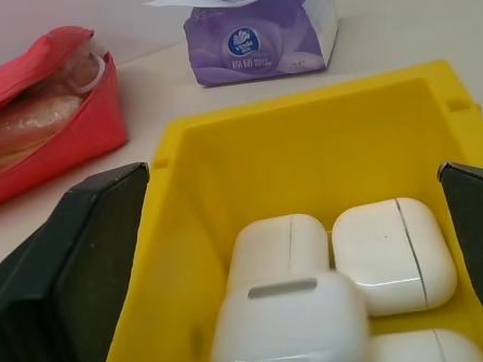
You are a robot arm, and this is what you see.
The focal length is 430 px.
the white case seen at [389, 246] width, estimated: 4.1 centimeters.
